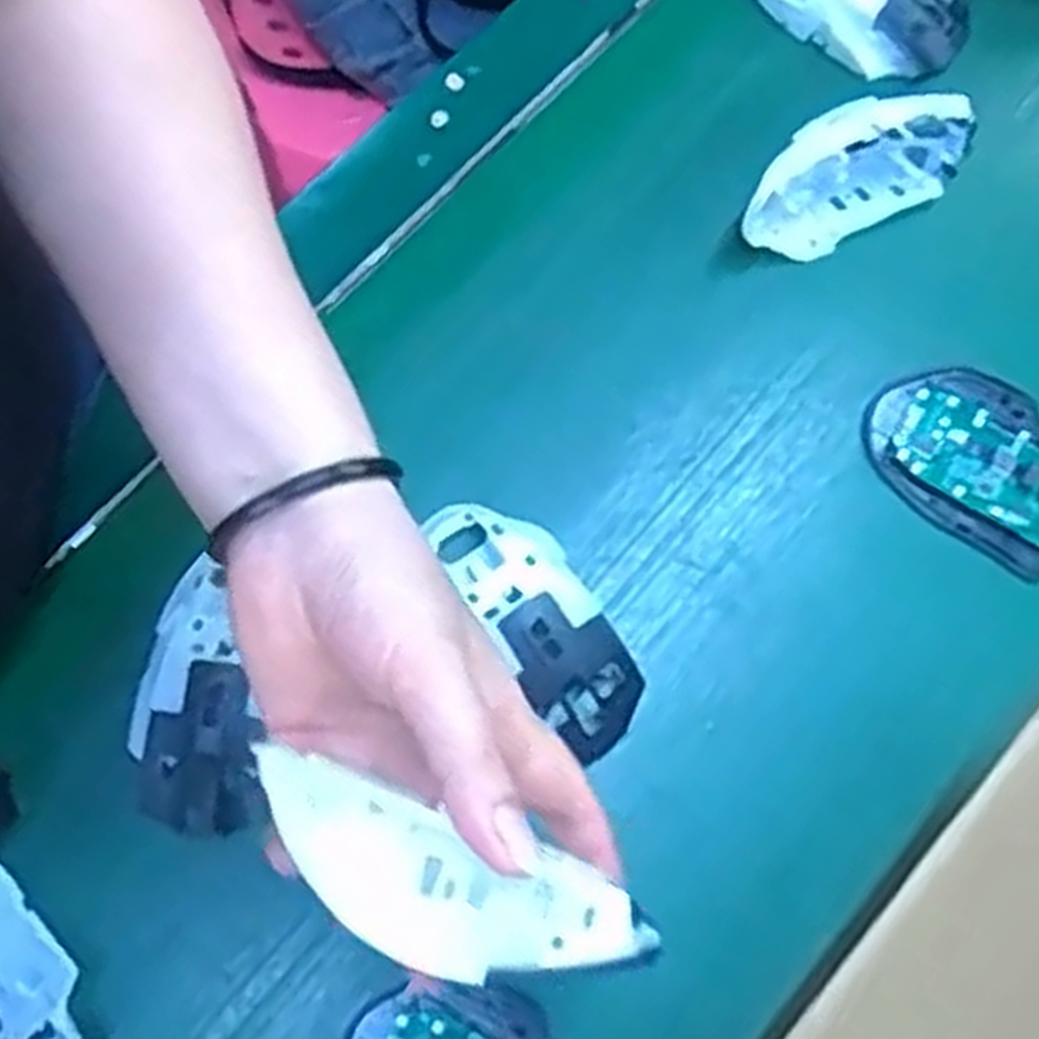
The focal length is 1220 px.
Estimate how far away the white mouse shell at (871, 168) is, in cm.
56.7
